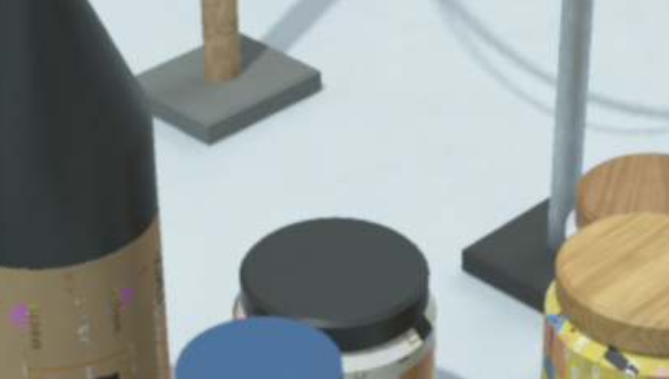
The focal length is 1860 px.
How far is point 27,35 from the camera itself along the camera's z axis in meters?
0.597

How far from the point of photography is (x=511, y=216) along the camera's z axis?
3.023 ft

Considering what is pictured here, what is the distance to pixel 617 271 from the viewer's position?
0.654 m

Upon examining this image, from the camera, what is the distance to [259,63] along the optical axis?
102.6 centimetres

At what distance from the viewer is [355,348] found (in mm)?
685

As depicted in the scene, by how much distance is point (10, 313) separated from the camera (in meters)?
0.635

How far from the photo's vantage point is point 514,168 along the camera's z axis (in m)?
0.959
